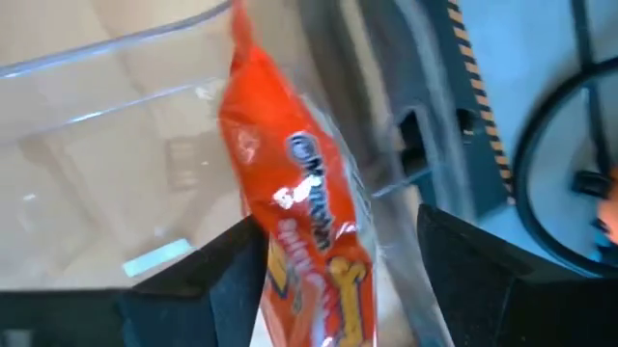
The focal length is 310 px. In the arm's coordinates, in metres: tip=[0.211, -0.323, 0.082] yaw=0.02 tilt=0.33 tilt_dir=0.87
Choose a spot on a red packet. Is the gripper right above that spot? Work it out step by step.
Red packet: pixel (295, 222)
Where the gripper would land: (337, 226)
Offset right in the image ≈ -0.018 m
Offset up in the image ≈ 0.007 m
Image right, in the arm's axes = (cos(yaw), sin(yaw)) = (cos(0.02), sin(0.02)) = (1.000, 0.020)
Image up, in the arm's axes = (-sin(yaw), cos(yaw)) = (-0.020, 1.000)
Move = offset right · image right + offset up · image up = -0.018 · (1.000, 0.020) + 0.007 · (-0.020, 1.000) = (-0.018, 0.007) m
Goal = tip + move = (0.211, -0.323) + (-0.018, 0.007) = (0.193, -0.316) m
Length of the move = √((-0.018)² + 0.007²) = 0.019 m
Lined up (within 0.02 m)? 0.019 < 0.02, so yes
